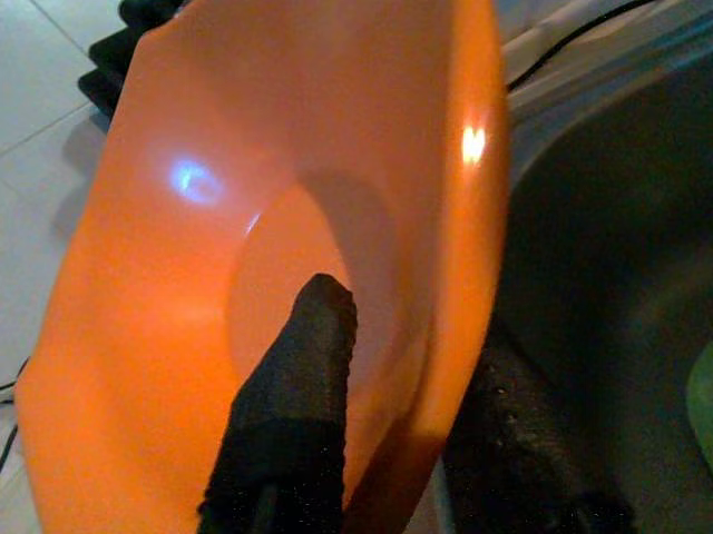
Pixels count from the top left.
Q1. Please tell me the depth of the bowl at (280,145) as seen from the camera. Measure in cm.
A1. About 18.9 centimeters.

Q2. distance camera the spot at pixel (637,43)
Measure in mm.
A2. About 308 millimeters.

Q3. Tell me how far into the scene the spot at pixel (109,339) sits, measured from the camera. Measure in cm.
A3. About 19.2 centimeters.

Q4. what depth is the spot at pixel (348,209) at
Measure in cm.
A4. About 16.0 centimeters.

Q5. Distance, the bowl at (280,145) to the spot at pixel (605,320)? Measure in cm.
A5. About 27.0 centimeters.

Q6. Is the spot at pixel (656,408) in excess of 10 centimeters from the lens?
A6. Yes.

